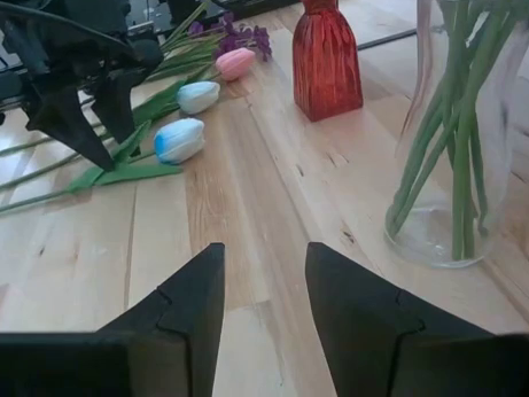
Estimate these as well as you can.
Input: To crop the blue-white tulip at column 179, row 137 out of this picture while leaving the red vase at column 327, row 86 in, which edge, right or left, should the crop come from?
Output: Left.
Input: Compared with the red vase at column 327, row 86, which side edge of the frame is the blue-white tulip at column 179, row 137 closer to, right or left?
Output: Left.
